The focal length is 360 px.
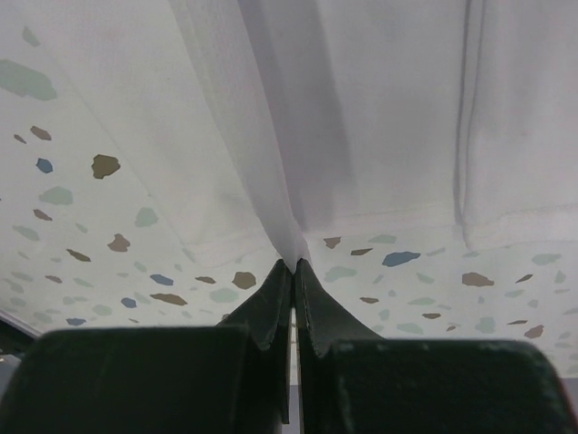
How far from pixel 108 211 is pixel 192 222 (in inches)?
1.84

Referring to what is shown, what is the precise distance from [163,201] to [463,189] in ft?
0.484

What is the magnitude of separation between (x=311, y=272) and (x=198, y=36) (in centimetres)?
9.0

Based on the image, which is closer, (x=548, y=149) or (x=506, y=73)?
(x=506, y=73)

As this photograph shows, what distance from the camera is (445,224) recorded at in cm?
18.2

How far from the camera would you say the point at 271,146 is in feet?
0.501

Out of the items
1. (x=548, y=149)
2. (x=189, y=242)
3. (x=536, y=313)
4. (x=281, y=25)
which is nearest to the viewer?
(x=281, y=25)

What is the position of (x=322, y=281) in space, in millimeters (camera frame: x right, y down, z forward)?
(21, 41, 230)

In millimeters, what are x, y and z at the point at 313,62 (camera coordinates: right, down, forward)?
(9, -55, 128)

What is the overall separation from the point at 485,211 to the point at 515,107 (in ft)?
0.188

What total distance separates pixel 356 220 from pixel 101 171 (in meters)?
0.128

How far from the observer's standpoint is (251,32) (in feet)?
0.398

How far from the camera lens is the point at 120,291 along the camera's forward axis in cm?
26.1

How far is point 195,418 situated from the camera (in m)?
0.029

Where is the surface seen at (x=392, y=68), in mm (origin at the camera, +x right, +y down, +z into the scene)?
(37, -52, 126)

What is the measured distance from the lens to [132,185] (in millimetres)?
181

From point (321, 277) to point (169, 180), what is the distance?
4.30 inches

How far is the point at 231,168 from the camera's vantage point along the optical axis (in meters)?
0.166

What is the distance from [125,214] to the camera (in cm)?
19.8

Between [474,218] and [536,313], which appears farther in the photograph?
[536,313]

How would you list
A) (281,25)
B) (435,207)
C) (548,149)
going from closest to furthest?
(281,25) → (548,149) → (435,207)

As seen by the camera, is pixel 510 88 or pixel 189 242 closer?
pixel 510 88

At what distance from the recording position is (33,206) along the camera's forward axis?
199mm
